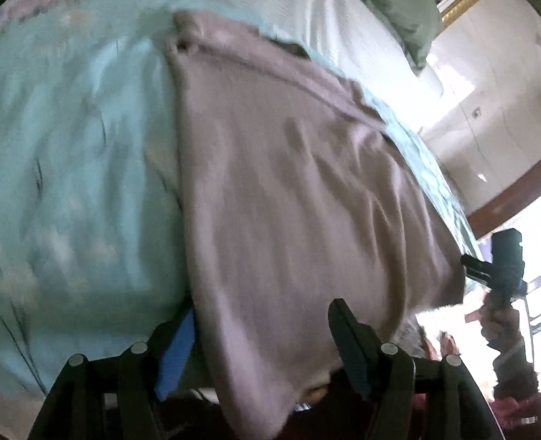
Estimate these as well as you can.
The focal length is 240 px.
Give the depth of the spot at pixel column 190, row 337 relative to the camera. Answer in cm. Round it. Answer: 9 cm.
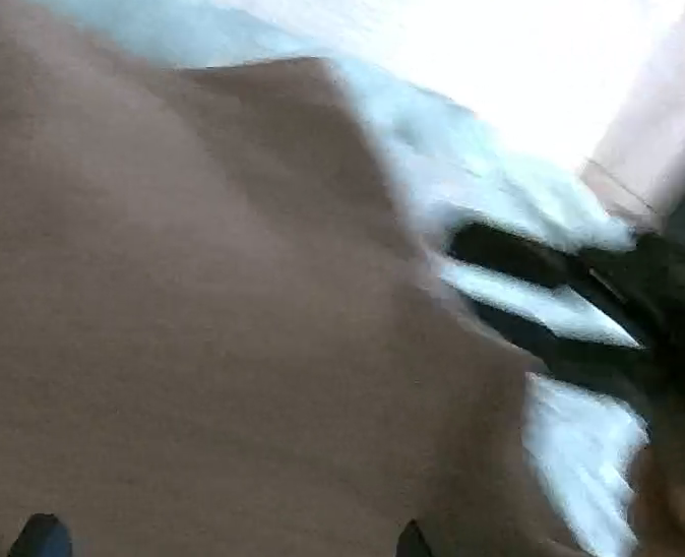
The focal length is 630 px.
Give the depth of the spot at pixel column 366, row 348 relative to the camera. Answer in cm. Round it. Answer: 23 cm.
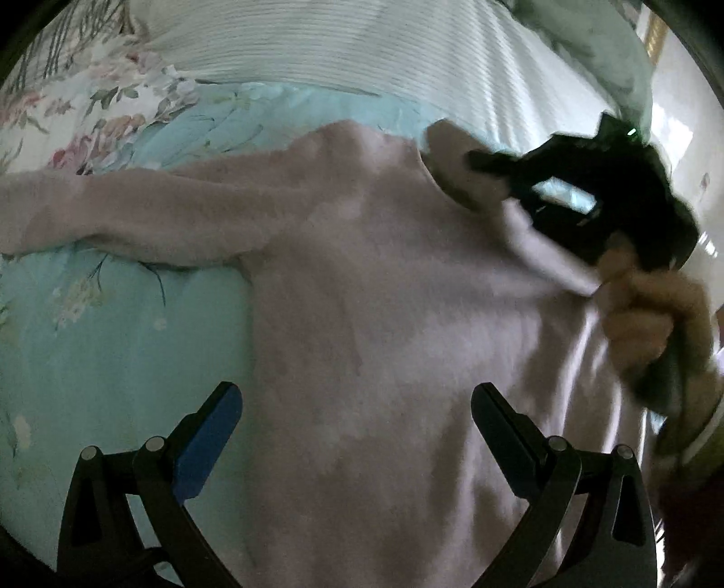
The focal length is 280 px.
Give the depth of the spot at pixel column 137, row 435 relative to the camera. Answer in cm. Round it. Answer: 13 cm.
